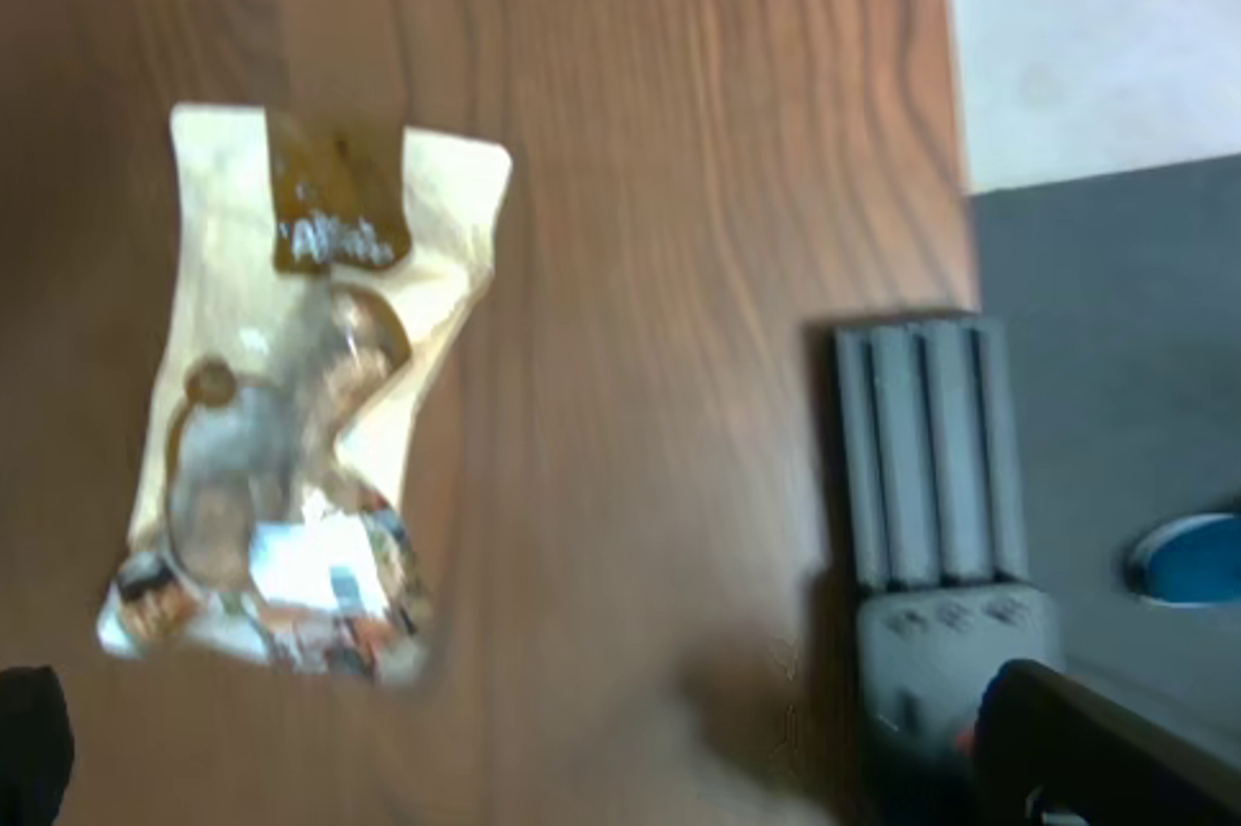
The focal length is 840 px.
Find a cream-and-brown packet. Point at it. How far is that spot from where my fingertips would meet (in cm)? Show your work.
Where the fingertips would meet: pixel (526, 740), depth ≈ 9.5 cm
Cream-and-brown packet: pixel (339, 209), depth ≈ 33.3 cm
Forward = object depth − fingertip depth = 33.3 − 9.5 = 23.8 cm
Right of the fingertips ≈ -7.5 cm
Down from the fingertips ≈ -12.5 cm
Straight-line distance = √(forward² + right² + down²) = √(23.8² + (-7.5)² + (-12.5)²) = 27.9 cm
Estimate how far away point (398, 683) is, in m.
0.360
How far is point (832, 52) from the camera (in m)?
0.327
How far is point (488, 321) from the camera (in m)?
0.346
